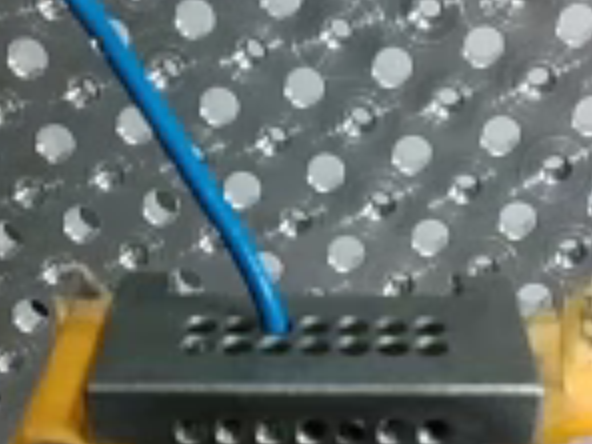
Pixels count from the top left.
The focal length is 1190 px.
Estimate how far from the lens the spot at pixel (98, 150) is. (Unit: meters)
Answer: 0.28 m or so.
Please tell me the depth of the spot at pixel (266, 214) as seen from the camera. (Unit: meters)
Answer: Estimated at 0.28 m.
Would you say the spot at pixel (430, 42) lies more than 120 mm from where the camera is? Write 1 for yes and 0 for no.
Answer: 1
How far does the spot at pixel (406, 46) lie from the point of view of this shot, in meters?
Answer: Somewhere near 0.26 m.
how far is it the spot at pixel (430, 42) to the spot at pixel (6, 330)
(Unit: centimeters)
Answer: About 13 cm.
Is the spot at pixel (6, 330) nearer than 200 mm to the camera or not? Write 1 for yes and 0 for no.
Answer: 0
